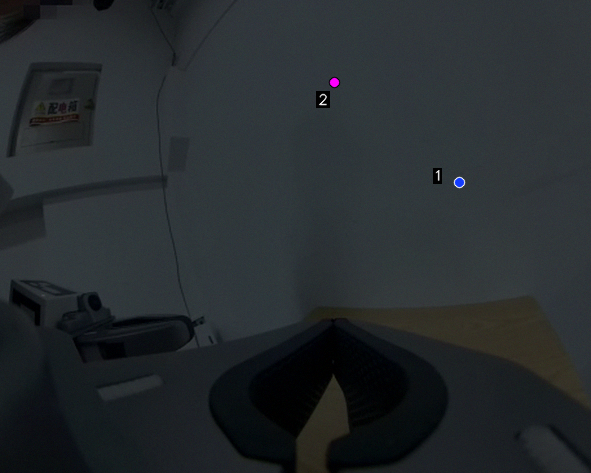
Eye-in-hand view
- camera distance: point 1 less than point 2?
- yes
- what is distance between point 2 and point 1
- 15 in
